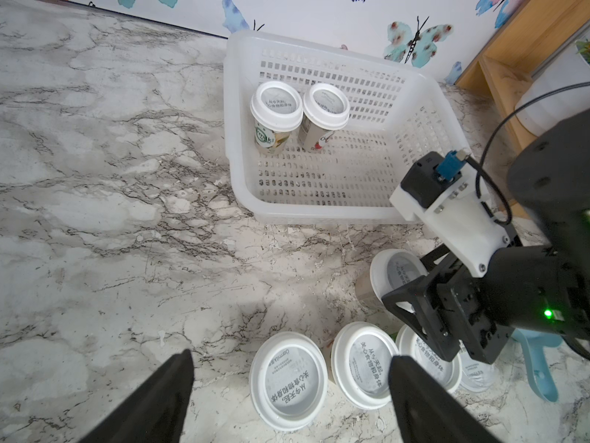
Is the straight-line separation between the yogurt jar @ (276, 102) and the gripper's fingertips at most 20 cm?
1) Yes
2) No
2) No
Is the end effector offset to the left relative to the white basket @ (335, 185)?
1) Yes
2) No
1) Yes
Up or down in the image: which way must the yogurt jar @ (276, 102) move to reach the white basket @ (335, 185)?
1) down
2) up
1) down
